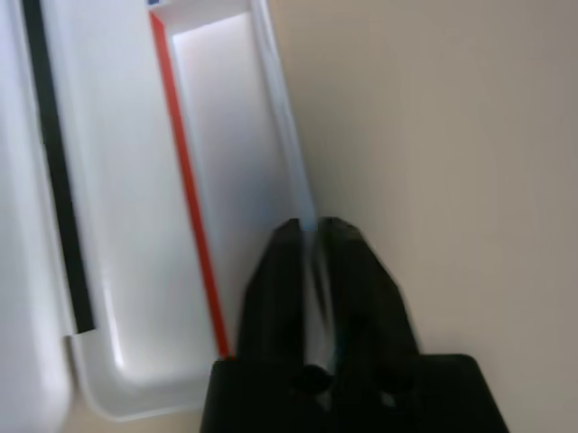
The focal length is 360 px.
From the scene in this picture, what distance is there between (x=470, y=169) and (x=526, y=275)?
4.0 cm

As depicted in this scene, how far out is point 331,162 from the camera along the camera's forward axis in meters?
0.127

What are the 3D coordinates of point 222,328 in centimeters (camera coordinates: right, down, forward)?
(-2.2, 3.8, 12.0)

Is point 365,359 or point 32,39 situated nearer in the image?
point 365,359

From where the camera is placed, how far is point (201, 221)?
12.5 cm

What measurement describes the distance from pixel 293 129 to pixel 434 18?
6.4cm

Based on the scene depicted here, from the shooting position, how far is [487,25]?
0.125 m

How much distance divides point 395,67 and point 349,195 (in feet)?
0.160

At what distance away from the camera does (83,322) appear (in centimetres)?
12.0

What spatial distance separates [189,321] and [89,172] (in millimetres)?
63

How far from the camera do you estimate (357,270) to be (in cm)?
8.7

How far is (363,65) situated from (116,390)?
140mm

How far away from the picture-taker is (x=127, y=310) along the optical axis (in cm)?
12.2

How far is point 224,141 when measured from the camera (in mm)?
127

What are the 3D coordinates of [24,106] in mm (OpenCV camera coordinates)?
(-90, -38, 122)

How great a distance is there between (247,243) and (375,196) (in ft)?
0.156

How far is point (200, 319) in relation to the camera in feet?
0.396

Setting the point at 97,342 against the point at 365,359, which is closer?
the point at 365,359

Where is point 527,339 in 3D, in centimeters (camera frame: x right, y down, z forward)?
(7.9, 4.1, 11.7)

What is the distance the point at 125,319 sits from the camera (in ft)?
0.400

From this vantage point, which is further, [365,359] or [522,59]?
[522,59]
